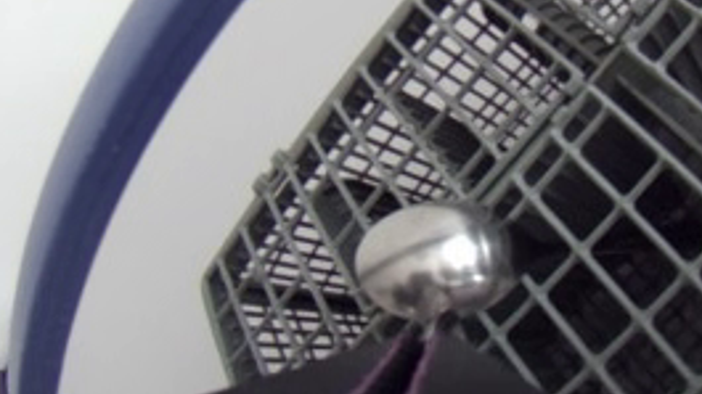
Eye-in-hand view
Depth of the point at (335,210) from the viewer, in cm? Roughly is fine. 19 centimeters.
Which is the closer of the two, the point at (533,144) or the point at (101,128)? The point at (101,128).
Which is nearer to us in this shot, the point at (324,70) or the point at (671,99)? The point at (671,99).
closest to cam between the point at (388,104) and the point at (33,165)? The point at (388,104).
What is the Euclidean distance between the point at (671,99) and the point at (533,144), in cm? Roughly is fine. 3 centimeters.
